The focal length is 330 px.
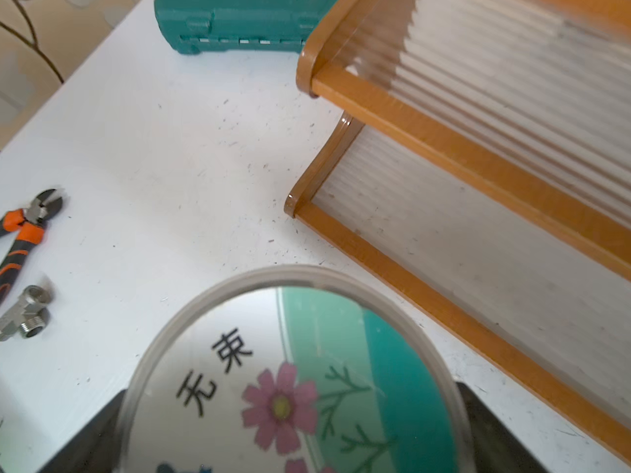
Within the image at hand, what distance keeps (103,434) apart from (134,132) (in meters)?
0.389

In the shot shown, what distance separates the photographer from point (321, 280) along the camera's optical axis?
0.079m

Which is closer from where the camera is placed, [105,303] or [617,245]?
[617,245]

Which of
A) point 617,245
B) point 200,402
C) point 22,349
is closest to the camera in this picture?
point 200,402

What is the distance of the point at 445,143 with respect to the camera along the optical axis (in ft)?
0.614

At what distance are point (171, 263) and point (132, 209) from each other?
78mm

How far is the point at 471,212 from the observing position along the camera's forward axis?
1.121 ft

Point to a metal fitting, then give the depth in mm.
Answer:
(22, 312), 307 mm

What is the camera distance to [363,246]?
0.322 meters

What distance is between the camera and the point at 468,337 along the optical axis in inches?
11.89

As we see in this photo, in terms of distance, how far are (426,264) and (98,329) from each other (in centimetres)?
33.3

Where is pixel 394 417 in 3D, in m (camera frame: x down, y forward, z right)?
(0.035, 0.072, 0.016)

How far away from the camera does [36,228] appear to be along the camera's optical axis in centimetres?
33.4

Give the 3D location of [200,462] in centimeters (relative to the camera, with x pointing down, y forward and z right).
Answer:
(4.5, 7.1, -2.5)

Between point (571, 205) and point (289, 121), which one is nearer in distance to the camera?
point (571, 205)

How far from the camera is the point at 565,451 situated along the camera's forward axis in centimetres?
29.1

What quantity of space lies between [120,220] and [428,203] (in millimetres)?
331

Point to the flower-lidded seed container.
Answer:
(291, 393)

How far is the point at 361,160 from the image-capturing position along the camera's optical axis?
36.0 centimetres
